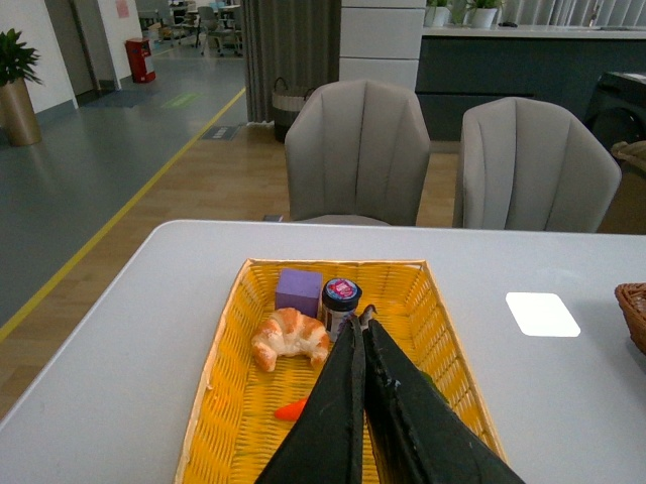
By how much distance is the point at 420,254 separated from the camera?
0.761 m

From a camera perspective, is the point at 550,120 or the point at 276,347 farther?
the point at 550,120

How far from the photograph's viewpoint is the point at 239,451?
40.2 cm

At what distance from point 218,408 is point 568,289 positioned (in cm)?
59.1

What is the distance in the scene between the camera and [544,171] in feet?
3.261

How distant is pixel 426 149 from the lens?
102.4cm

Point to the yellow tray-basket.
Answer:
(228, 404)

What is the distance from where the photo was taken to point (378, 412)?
0.257ft

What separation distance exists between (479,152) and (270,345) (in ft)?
2.434

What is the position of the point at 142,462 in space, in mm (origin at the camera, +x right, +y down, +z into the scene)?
(-186, 223, 413)

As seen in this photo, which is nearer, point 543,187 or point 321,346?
point 321,346

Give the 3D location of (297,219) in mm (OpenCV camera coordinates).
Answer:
(-76, -85, 1226)

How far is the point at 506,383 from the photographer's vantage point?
1.654ft

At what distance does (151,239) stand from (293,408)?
20.41 inches

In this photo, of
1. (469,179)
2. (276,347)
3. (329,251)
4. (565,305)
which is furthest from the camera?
(469,179)

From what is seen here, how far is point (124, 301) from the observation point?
637 millimetres

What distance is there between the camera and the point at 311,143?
109.8 cm

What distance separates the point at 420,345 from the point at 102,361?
422 mm
